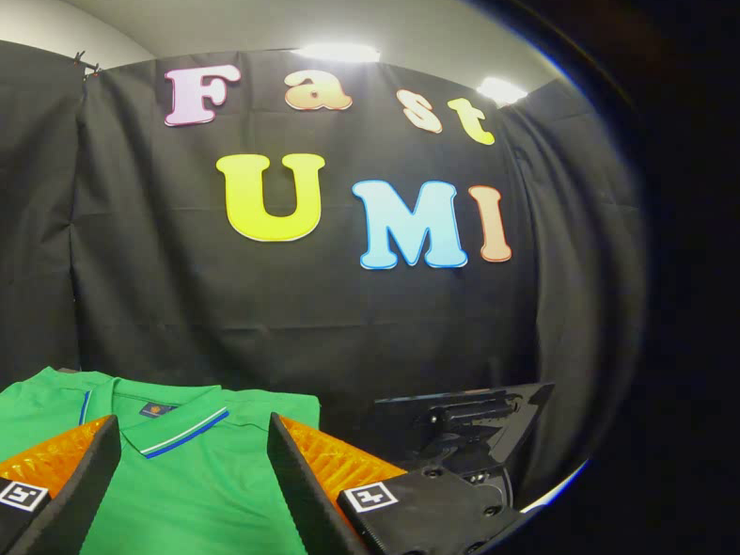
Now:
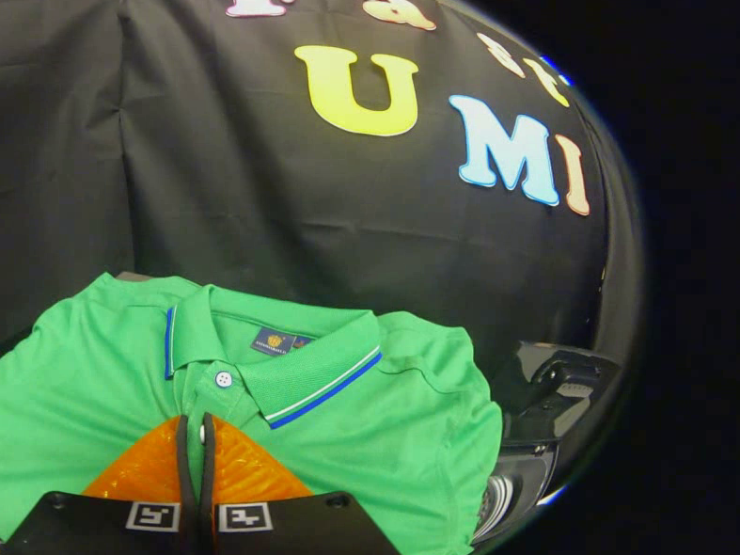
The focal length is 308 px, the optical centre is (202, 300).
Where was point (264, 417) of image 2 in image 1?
[140, 451]
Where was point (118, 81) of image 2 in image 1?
[70, 194]
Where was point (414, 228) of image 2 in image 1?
[322, 319]
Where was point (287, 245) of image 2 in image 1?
[210, 347]
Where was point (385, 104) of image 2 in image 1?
[291, 209]
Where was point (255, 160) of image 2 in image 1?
[179, 274]
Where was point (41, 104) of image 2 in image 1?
[7, 217]
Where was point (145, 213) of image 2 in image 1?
[87, 319]
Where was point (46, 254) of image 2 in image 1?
[3, 349]
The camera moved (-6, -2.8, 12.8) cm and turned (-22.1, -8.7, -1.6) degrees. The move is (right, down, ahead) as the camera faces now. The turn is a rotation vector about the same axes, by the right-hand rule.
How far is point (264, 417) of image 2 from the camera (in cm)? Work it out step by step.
In image 1: (140, 451)
Lens distortion: too large to triangulate
Depth by eye ~ 16.5 cm
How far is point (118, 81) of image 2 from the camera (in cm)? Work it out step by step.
In image 1: (70, 194)
Lens distortion: too large to triangulate
Depth by eye ~ 58.1 cm
